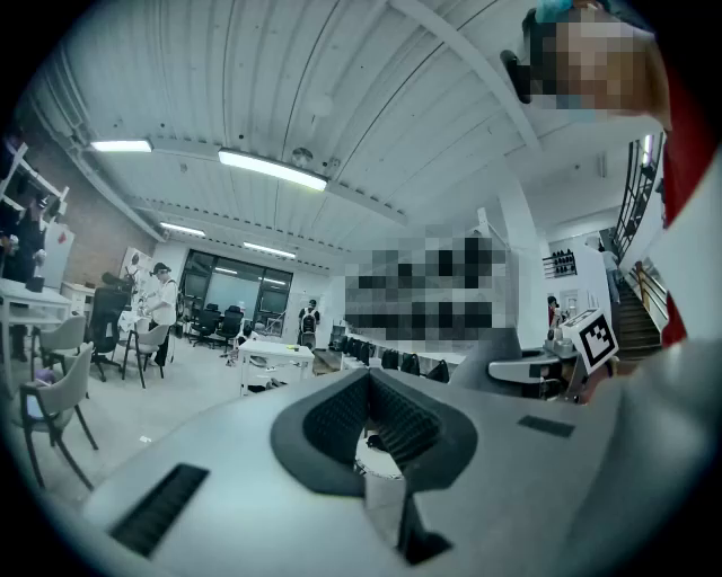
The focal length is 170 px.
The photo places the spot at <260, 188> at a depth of 2.1 m.
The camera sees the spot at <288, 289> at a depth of 4.9 m.
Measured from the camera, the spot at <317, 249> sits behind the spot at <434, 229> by 1.3 m.
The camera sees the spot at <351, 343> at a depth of 2.2 m.
